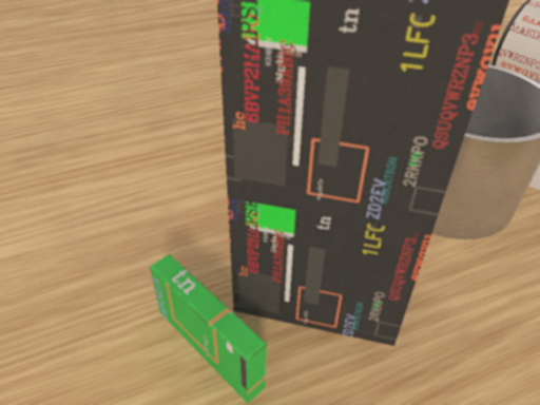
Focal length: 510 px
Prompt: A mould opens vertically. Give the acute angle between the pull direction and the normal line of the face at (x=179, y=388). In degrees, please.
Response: about 0 degrees

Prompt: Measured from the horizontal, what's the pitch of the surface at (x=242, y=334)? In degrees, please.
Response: about 0 degrees

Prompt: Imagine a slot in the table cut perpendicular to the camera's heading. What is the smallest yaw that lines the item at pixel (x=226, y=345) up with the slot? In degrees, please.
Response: about 46 degrees

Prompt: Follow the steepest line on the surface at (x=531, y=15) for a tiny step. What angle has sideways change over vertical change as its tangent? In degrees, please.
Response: about 56 degrees

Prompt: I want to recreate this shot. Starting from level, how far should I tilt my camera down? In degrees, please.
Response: about 43 degrees

